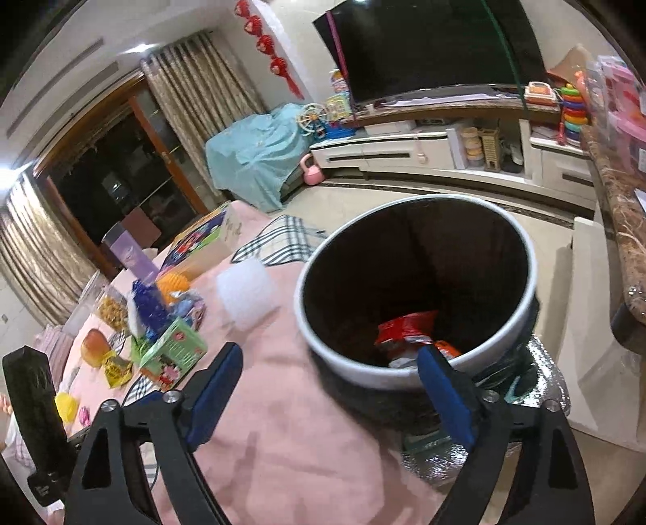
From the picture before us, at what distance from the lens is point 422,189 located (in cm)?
123.3

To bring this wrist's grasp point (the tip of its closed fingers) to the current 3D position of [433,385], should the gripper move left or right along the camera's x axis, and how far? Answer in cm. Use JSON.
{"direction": "right", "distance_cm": 4.2}

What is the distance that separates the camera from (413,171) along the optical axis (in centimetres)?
123.2

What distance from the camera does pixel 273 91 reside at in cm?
199.4

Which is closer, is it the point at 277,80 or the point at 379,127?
the point at 379,127

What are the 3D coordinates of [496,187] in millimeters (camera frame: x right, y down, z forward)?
(783, -416, 909)

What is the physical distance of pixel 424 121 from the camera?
1.072 metres

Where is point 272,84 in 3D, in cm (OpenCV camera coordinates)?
(-56.2, -195.2, 191.2)

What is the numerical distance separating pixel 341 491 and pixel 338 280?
7.84 inches

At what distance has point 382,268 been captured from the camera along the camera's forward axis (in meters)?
0.292

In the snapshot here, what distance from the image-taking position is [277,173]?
1.771 m

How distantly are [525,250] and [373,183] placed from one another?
1.523 m

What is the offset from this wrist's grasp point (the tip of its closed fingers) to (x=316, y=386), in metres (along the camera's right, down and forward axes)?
(-0.010, 0.045, 0.045)

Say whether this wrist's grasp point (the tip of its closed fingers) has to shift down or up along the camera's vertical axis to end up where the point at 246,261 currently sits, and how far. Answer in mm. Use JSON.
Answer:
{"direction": "up", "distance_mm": 53}

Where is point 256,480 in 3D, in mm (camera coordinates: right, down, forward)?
(-53, 150, 131)

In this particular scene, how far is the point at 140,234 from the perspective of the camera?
3002mm

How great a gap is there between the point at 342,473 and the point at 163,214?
4079 mm

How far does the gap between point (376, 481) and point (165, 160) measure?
3.012 metres

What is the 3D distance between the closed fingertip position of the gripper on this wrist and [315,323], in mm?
73

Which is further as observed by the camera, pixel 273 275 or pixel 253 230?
pixel 253 230

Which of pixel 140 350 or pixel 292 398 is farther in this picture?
pixel 140 350

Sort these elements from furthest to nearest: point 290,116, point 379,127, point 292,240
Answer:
point 290,116
point 379,127
point 292,240

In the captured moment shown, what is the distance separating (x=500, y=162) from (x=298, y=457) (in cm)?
129.2

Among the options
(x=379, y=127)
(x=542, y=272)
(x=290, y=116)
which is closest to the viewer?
(x=542, y=272)

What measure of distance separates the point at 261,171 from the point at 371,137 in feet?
2.861

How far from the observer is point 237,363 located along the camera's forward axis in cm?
10.3

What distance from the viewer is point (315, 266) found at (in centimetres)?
24.2
